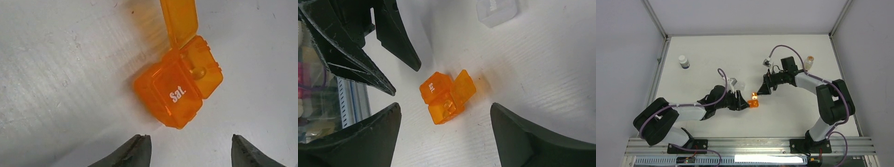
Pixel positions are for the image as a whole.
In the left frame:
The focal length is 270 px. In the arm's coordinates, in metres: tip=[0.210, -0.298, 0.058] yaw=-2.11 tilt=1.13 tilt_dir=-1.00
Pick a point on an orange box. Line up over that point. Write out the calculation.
Orange box: pixel (179, 88)
Where the gripper would land: (147, 137)
Gap right in the image ≈ 0.007 m
Gap up in the image ≈ 0.031 m
Image right, in the arm's axes = (cos(yaw), sin(yaw)) = (cos(-2.11), sin(-2.11)) = (-0.513, -0.858)
Image up, in the arm's axes = (-sin(yaw), cos(yaw)) = (0.858, -0.513)
Move = gap right · image right + gap up · image up = 0.007 · (-0.513, -0.858) + 0.031 · (0.858, -0.513) = (0.023, -0.022) m
Target = tip + move = (0.210, -0.298) + (0.023, -0.022) = (0.233, -0.320) m
Distance to move = √(0.023² + (-0.022)²) = 0.032 m
Lined up already (within 0.02 m)? 0.032 ≥ 0.02, so no
